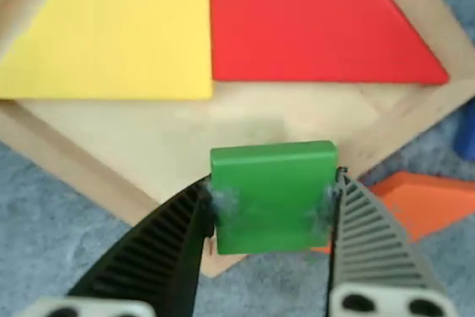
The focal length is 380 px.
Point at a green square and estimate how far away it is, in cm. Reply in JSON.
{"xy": [270, 187], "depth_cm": 11.1}
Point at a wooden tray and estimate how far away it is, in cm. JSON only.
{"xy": [128, 155], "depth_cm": 13.0}
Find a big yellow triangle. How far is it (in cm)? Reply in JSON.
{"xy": [119, 31], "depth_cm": 10.2}
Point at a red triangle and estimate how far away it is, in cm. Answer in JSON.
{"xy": [302, 12], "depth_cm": 10.0}
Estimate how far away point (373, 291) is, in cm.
7.5
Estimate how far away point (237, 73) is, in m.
0.109
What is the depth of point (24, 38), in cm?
10.3
